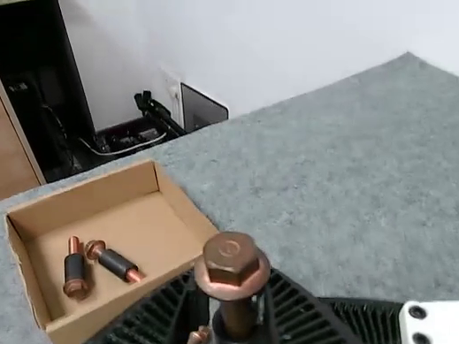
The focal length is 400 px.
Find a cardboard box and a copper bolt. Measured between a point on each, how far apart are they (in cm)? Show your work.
Cardboard box: at (132, 208), depth ≈ 46.5 cm
Copper bolt: at (198, 340), depth ≈ 32.8 cm
Offset in the image plane ≈ 13.7 cm
Depth offset = 46.5 - 32.8 = 13.7 cm
Total distance = √(offset in the image plane² + depth offset²) = √(13.7² + 13.7²) = 19.4 cm
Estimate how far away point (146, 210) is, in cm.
46.1
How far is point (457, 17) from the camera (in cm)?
59.6
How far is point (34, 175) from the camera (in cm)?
119.4
